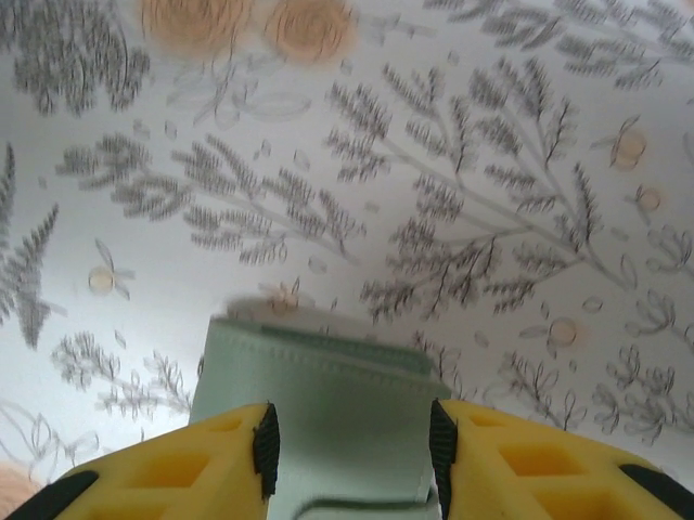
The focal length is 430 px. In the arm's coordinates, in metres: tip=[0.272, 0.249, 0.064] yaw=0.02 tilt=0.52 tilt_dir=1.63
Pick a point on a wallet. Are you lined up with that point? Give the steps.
Wallet: at (326, 379)
Where the gripper would land: (357, 389)
Offset right in the image ~ -0.009 m
Offset up in the image ~ 0.003 m
Image right, in the arm's axes = (cos(yaw), sin(yaw)) = (cos(0.02), sin(0.02)) = (1.000, 0.020)
Image up, in the arm's axes = (-sin(yaw), cos(yaw)) = (-0.020, 1.000)
Move = offset right * image right + offset up * image up = -0.009 * (1.000, 0.020) + 0.003 * (-0.020, 1.000) = (-0.009, 0.003) m
Goal = tip + move = (0.272, 0.249) + (-0.009, 0.003) = (0.263, 0.252) m
Length of the move = sqrt((-0.009)**2 + 0.003**2) = 0.009 m
Lined up (within 0.02 m)? 0.009 < 0.02, so yes
